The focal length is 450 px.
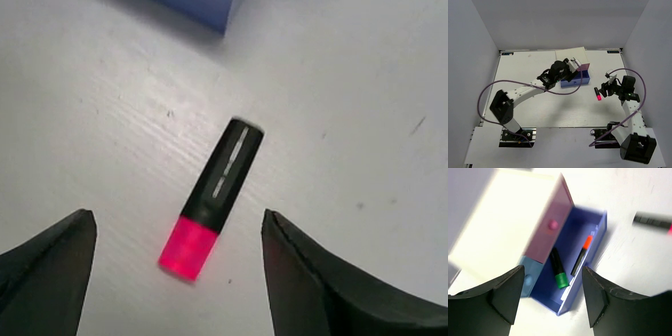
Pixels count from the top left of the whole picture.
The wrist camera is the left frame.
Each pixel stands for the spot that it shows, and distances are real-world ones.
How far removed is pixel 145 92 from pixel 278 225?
0.19 m

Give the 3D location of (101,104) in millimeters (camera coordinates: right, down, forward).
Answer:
(-81, -42, 291)

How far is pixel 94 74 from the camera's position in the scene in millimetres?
293

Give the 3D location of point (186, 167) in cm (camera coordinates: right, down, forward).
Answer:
(-2.4, 0.0, 29.0)

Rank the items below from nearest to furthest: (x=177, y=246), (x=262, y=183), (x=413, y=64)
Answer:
(x=177, y=246)
(x=262, y=183)
(x=413, y=64)

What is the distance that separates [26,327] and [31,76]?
23.7cm

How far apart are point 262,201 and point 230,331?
8.4cm

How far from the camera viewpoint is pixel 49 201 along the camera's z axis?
27.9 centimetres

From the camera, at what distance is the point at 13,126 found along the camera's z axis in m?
0.28

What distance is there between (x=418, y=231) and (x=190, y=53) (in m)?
0.19

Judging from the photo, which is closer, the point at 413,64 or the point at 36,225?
the point at 36,225

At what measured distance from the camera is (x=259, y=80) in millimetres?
303

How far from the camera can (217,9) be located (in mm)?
279

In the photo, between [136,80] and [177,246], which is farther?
[136,80]

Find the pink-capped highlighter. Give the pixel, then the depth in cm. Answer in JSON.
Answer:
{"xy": [214, 196], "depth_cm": 27.4}

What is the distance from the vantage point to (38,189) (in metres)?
0.28

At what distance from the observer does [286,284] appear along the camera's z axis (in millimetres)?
117

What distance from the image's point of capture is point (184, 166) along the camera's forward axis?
0.952 ft
